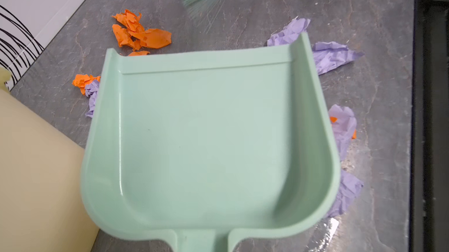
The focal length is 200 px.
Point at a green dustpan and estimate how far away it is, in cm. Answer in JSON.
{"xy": [211, 166], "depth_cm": 12.9}
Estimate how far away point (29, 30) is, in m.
0.45
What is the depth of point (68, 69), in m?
0.41
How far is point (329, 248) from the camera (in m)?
0.23
